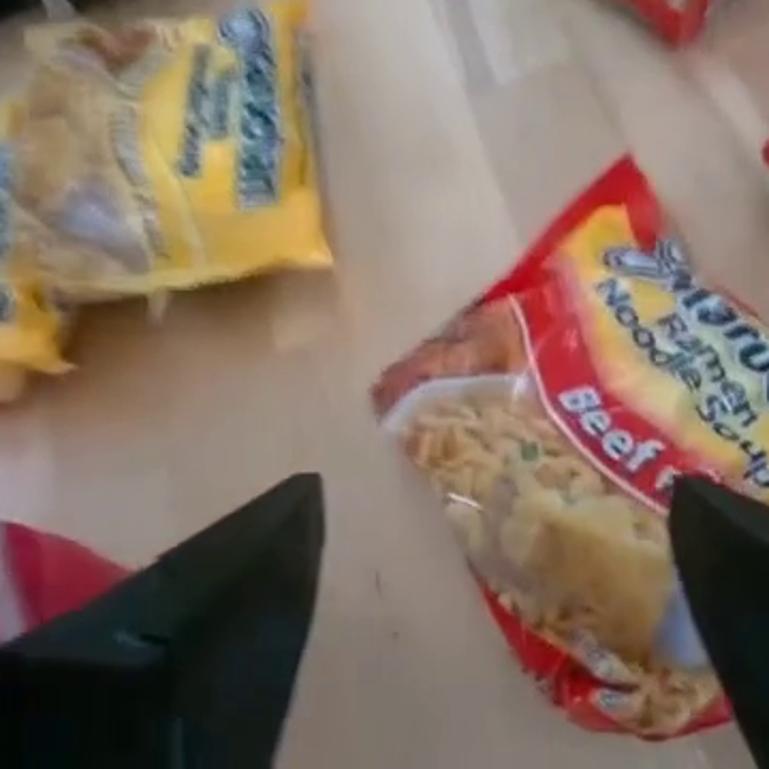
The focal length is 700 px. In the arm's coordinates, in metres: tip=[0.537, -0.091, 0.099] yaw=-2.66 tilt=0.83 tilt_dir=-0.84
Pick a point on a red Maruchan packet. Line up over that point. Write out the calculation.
Red Maruchan packet: at (605, 383)
Going straight down, the gripper lands at: (552, 557)
Error right in the picture ~ 0.015 m
Error up in the picture ~ 0.041 m
Picture right, in the arm's axes = (cos(yaw), sin(yaw)) = (cos(-2.66), sin(-2.66)) = (-0.886, -0.463)
Picture up, in the arm's axes = (-sin(yaw), cos(yaw)) = (0.463, -0.886)
Move = error right * picture right + error up * picture up = 0.015 * (-0.886, -0.463) + 0.041 * (0.463, -0.886) = (0.006, -0.043) m
Target = tip + move = (0.537, -0.091) + (0.006, -0.043) = (0.543, -0.134) m
Distance to move = sqrt(0.006**2 + (-0.043)**2) = 0.043 m
Lined up before moving (within 0.02 m)? 0.043 >= 0.02, so no
